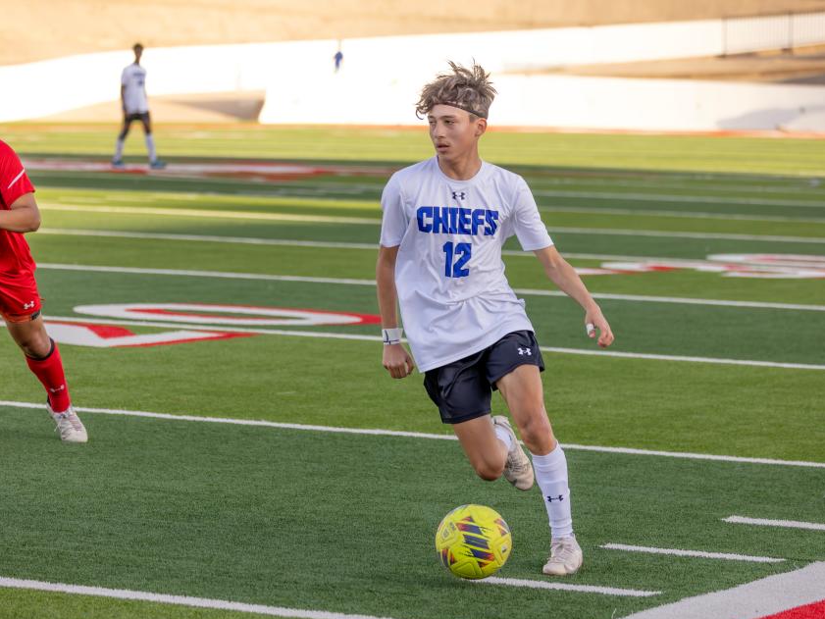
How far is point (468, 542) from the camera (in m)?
12.664
